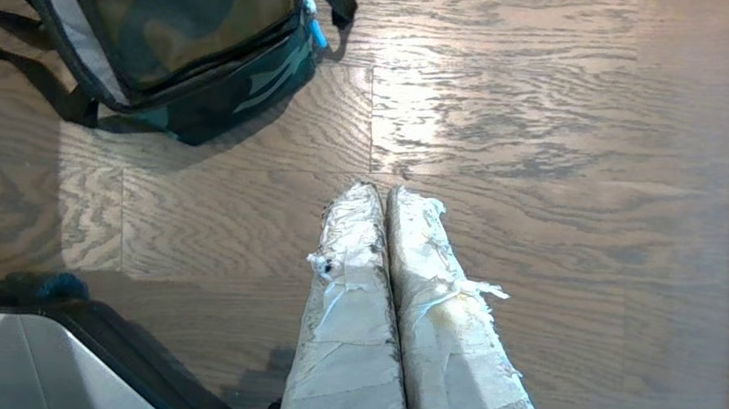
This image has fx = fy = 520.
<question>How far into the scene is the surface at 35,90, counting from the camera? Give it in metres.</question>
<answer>Approximately 0.614 m.</answer>
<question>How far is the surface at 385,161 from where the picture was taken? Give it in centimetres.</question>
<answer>Approximately 63.0 cm.</answer>
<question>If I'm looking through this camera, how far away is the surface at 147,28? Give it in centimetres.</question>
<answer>Approximately 46.2 cm.</answer>
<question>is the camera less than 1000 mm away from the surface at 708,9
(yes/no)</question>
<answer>Yes.</answer>
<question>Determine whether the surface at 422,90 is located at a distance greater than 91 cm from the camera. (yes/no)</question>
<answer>No.</answer>
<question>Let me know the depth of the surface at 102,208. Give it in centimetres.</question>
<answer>Approximately 61.2 cm.</answer>
